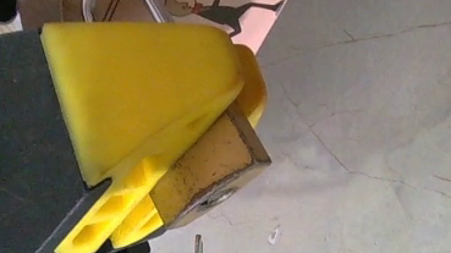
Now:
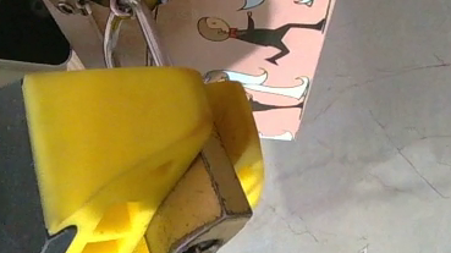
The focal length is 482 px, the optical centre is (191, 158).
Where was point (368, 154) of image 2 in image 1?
[281, 133]
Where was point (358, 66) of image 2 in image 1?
[274, 45]
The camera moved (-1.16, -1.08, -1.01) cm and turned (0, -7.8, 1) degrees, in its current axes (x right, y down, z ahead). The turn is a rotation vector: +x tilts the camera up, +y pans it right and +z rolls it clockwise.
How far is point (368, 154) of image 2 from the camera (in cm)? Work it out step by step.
Match in image 1: (281, 133)
Lens distortion: small
With the camera's turn undone = (281, 133) rotated by (0, 7.8, -1) degrees = (351, 130)
Disparity in y = 130 - 154 = -24 px
Pixels from centre = 130 - 158 = -28 px
Depth = (focal length * move down - pixels from centre * move ahead) / disparity = (482 * (-1.08) - (-28) * (-1.01)) / (-24) = (-520.56 - 28.28) / (-24) = -548.84 / (-24) = 22.9 cm
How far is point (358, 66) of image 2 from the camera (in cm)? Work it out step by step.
Match in image 1: (274, 45)
Lens distortion: small
With the camera's turn undone = (274, 45) rotated by (0, 7.8, -1) degrees = (342, 39)
Disparity in y = 39 - 66 = -27 px
Pixels from centre = 39 - 158 = -119 px
Depth = (focal length * move down - pixels from centre * move ahead) / disparity = (482 * (-1.08) - (-119) * (-1.01)) / (-27) = (-520.56 - 120.19) / (-27) = -640.75 / (-27) = 23.7 cm
